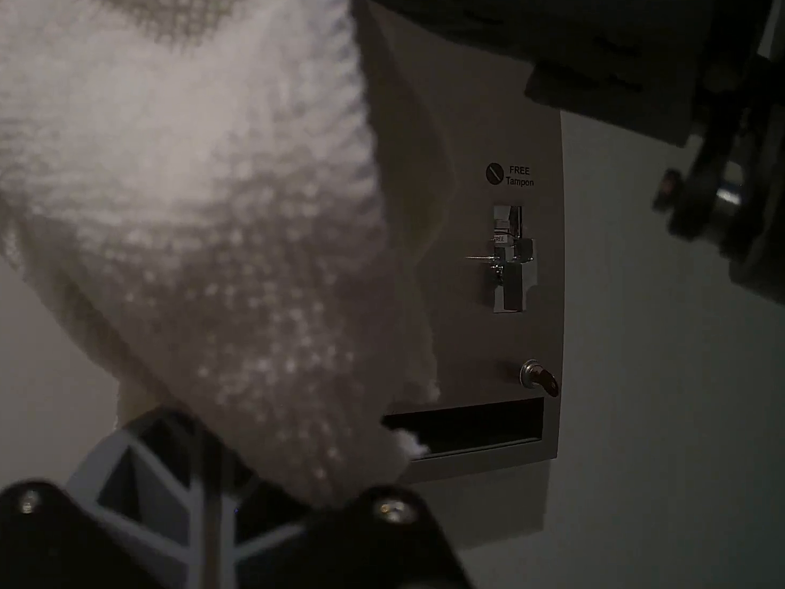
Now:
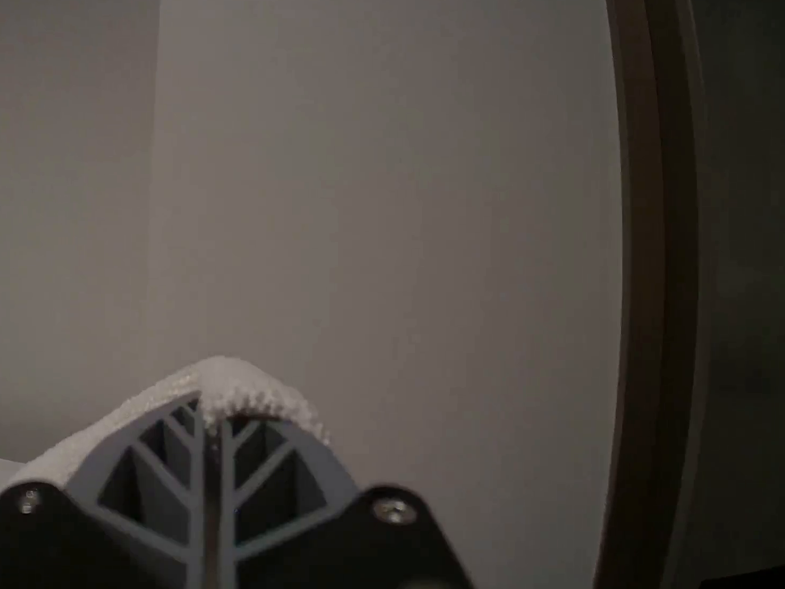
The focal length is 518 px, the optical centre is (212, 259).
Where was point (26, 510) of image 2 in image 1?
on the gripper
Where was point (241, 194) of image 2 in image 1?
out of view
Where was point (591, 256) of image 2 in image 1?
hidden
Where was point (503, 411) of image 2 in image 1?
[37, 307]
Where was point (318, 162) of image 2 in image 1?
out of view
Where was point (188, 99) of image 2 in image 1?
out of view
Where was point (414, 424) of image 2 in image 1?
out of view
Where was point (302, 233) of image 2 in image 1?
out of view
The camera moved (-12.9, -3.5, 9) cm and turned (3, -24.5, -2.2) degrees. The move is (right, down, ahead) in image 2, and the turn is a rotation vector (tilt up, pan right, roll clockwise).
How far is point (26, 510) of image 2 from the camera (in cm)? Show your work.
Same point in image 1: it moves with the camera, so can't triangulate
Depth by eye: about 7.7 cm
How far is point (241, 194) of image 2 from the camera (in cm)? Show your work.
Same point in image 1: out of view, so can't triangulate
Depth by eye: about 32.2 cm
